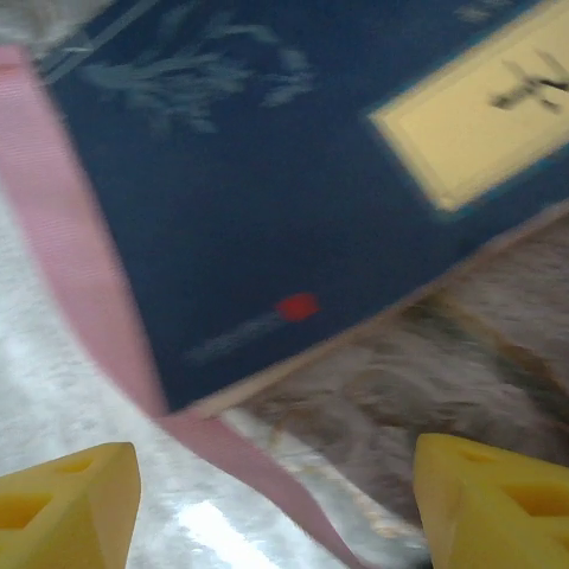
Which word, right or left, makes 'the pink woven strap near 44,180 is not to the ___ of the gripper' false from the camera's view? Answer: left
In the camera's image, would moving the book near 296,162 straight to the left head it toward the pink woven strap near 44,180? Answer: yes
